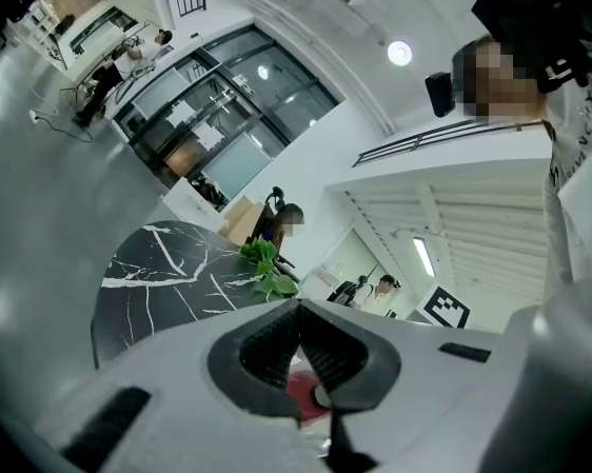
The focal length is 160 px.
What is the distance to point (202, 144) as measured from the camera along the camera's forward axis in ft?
8.922

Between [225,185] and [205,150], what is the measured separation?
889 millimetres

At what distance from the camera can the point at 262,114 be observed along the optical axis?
2929mm

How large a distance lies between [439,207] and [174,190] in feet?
13.411

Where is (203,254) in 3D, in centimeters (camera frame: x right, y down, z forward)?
(-20.1, 4.2, 32.1)

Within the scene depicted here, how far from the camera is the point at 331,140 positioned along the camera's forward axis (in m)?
3.215

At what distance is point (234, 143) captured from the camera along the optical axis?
294.1cm

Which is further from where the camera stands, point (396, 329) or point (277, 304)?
point (277, 304)

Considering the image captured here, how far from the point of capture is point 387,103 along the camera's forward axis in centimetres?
282.7

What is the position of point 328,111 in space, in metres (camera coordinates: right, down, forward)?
(0.844, -3.266, 3.389)

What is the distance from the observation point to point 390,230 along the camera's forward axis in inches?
130.00

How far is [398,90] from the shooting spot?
232.8 centimetres

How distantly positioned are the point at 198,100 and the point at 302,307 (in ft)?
14.143

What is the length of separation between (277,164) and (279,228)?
7.401 ft

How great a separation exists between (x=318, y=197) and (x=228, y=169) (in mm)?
2043

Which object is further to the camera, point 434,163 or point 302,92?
point 302,92

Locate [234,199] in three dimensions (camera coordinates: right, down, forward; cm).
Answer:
(-117.4, -68.9, 285.6)

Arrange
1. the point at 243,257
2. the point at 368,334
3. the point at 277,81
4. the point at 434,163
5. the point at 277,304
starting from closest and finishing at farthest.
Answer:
1. the point at 368,334
2. the point at 277,304
3. the point at 243,257
4. the point at 434,163
5. the point at 277,81

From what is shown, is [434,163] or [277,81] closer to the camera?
[434,163]

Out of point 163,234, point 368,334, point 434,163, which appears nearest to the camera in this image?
point 368,334

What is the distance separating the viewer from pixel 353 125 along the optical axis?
330.5cm

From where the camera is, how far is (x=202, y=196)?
245.6cm

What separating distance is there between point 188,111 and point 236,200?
2.332 metres
